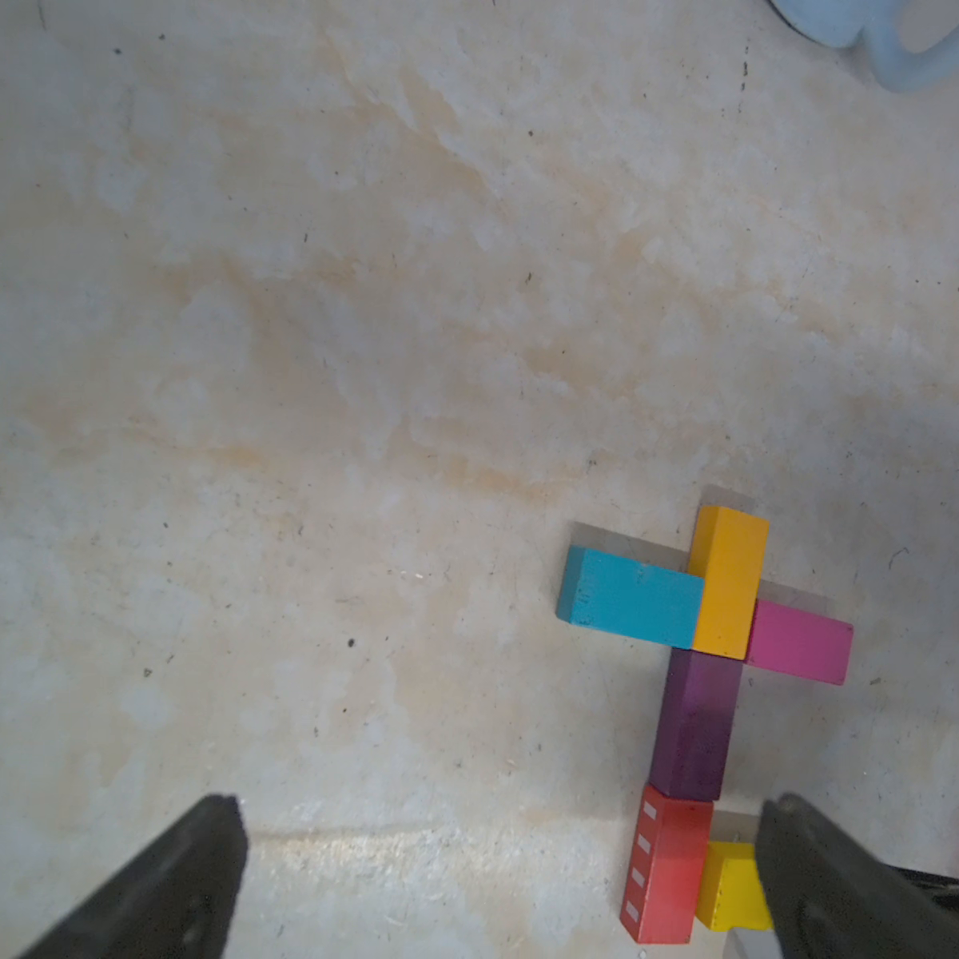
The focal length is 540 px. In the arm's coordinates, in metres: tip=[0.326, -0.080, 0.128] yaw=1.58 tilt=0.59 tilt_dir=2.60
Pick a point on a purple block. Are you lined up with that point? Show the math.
Purple block: pixel (698, 707)
Going straight down, the gripper lands at: (382, 651)
Offset right in the picture ≈ 0.133 m
Offset up in the picture ≈ -0.030 m
Picture right, in the arm's axes = (cos(yaw), sin(yaw)) = (cos(1.58), sin(1.58)) = (-0.009, 1.000)
Picture up, in the arm's axes = (-sin(yaw), cos(yaw)) = (-1.000, -0.009)
Move = offset right × picture right + offset up × picture up = 0.133 × (-0.009, 1.000) + (-0.030) × (-1.000, -0.009) = (0.029, 0.133) m
New position = tip + move = (0.326, -0.080) + (0.029, 0.133) = (0.355, 0.053) m
Distance to move = √(0.029² + 0.133²) = 0.136 m
Lined up (within 0.02 m)? 0.136 ≥ 0.02, so no
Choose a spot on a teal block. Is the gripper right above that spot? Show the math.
Teal block: pixel (623, 597)
Going straight down, the gripper lands at: (382, 651)
Offset right in the picture ≈ 0.095 m
Offset up in the picture ≈ 0.016 m
Picture right, in the arm's axes = (cos(yaw), sin(yaw)) = (cos(1.58), sin(1.58)) = (-0.009, 1.000)
Picture up, in the arm's axes = (-sin(yaw), cos(yaw)) = (-1.000, -0.009)
Move = offset right × picture right + offset up × picture up = 0.095 × (-0.009, 1.000) + 0.016 × (-1.000, -0.009) = (-0.017, 0.095) m
New position = tip + move = (0.326, -0.080) + (-0.017, 0.095) = (0.309, 0.015) m
Distance to move = √((-0.017)² + 0.095²) = 0.097 m
Lined up (within 0.02 m)? 0.097 ≥ 0.02, so no
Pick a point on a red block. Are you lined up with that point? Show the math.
Red block: pixel (666, 867)
Going straight down, the gripper lands at: (382, 651)
Offset right in the picture ≈ 0.116 m
Offset up in the picture ≈ -0.090 m
Picture right, in the arm's axes = (cos(yaw), sin(yaw)) = (cos(1.58), sin(1.58)) = (-0.009, 1.000)
Picture up, in the arm's axes = (-sin(yaw), cos(yaw)) = (-1.000, -0.009)
Move = offset right × picture right + offset up × picture up = 0.116 × (-0.009, 1.000) + (-0.090) × (-1.000, -0.009) = (0.089, 0.117) m
New position = tip + move = (0.326, -0.080) + (0.089, 0.117) = (0.415, 0.037) m
Distance to move = √(0.089² + 0.117²) = 0.147 m
Lined up (within 0.02 m)? 0.147 ≥ 0.02, so no
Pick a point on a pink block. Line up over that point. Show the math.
Pink block: pixel (799, 644)
Going straight down, the gripper lands at: (382, 651)
Offset right in the picture ≈ 0.187 m
Offset up in the picture ≈ -0.008 m
Picture right, in the arm's axes = (cos(yaw), sin(yaw)) = (cos(1.58), sin(1.58)) = (-0.009, 1.000)
Picture up, in the arm's axes = (-sin(yaw), cos(yaw)) = (-1.000, -0.009)
Move = offset right × picture right + offset up × picture up = 0.187 × (-0.009, 1.000) + (-0.008) × (-1.000, -0.009) = (0.006, 0.187) m
New position = tip + move = (0.326, -0.080) + (0.006, 0.187) = (0.332, 0.107) m
Distance to move = √(0.006² + 0.187²) = 0.187 m
Already lined up (within 0.02 m)? 0.187 ≥ 0.02, so no
